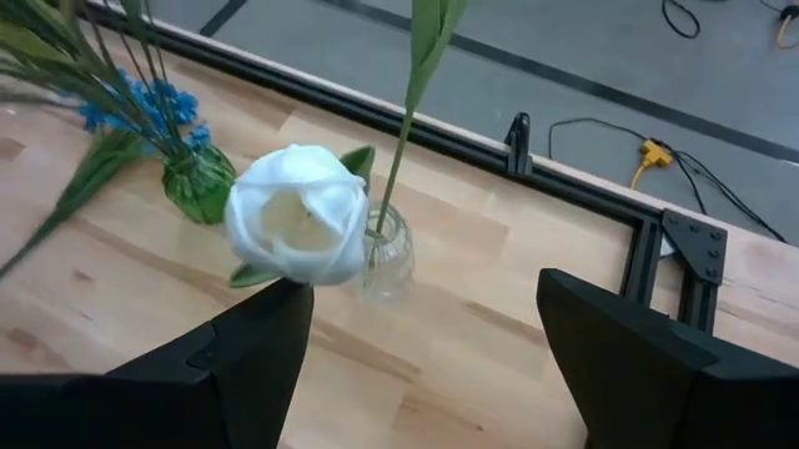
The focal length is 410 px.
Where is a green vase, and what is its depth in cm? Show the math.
Location: (197, 176)
Opposite edges: (186, 215), (207, 146)
Size in pixels = √((207 − 186)² + (215 − 146)²) = 72 px
Actual size ≈ 7.0 cm
Depth = focal length × actual size / size in pixels = 410 × 7.0 / 72 = 39.9 cm
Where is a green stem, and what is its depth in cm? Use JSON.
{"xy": [383, 205], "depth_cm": 29.4}
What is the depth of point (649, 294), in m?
0.37
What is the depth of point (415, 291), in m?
0.39
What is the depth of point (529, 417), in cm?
33.9
